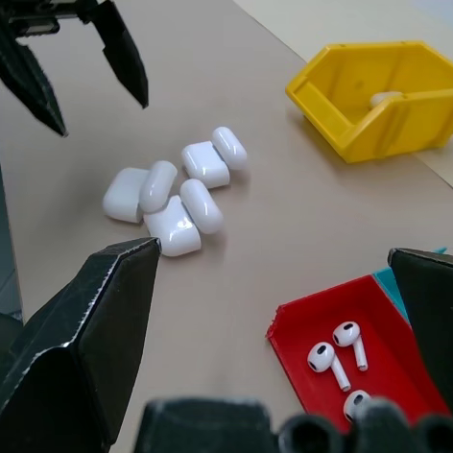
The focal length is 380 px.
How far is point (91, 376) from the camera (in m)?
0.06
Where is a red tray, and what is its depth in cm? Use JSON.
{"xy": [395, 376], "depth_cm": 22.8}
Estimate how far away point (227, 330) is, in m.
0.24
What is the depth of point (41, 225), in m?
0.28
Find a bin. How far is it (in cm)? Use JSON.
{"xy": [334, 88], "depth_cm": 41.9}
